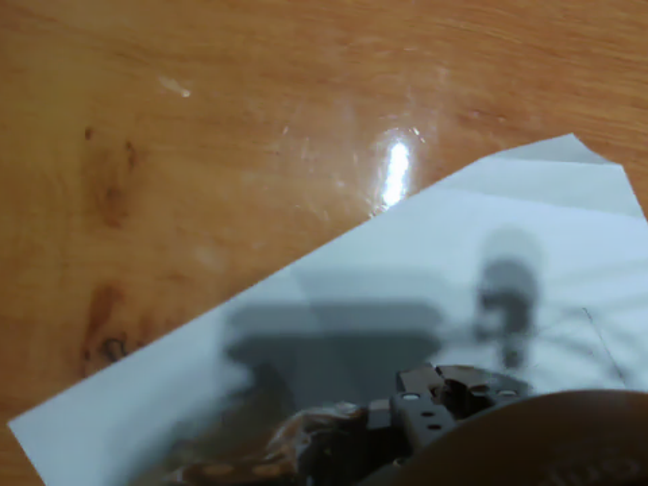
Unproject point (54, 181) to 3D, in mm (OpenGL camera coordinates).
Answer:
(-124, 28, -285)

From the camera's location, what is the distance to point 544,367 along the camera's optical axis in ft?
0.923

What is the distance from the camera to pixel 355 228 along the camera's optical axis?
0.282m

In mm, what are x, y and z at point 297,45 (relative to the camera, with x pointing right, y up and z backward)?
(-12, 91, -283)

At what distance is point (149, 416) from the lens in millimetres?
282

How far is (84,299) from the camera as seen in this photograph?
28.5 cm

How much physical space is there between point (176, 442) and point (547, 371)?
0.174 metres

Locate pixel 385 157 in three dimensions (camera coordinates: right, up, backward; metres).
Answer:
(0.029, 0.040, -0.284)

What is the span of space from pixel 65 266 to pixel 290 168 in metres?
0.114

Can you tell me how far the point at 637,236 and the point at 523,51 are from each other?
0.099 m

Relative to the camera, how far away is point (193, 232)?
285 mm

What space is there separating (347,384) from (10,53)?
217mm

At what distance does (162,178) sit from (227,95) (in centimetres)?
4.9

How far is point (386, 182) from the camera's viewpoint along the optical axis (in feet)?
0.932

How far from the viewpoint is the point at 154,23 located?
0.930 feet

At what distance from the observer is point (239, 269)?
11.22 inches

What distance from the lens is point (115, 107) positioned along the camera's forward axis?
0.284m

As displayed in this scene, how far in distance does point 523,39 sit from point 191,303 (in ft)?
0.644
